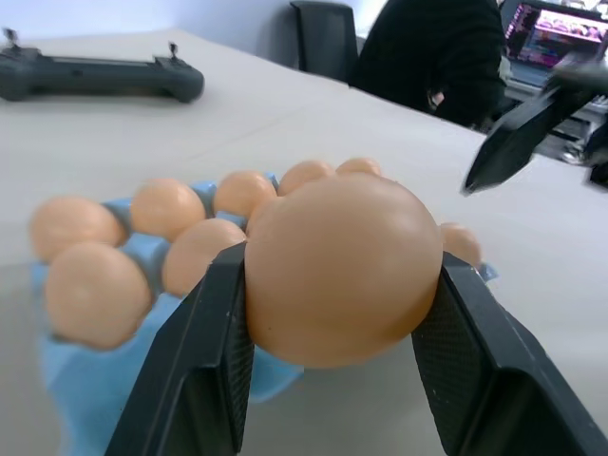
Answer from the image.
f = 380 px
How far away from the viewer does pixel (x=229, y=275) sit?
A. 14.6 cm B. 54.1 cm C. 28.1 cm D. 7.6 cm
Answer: D. 7.6 cm
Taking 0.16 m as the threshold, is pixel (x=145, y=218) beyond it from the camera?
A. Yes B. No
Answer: A. Yes
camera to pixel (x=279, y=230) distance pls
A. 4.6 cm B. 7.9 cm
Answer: B. 7.9 cm
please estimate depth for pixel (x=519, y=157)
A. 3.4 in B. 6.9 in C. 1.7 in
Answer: B. 6.9 in
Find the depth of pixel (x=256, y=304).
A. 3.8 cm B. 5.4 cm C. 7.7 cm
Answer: C. 7.7 cm
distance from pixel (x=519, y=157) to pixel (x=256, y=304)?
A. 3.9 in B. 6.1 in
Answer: B. 6.1 in
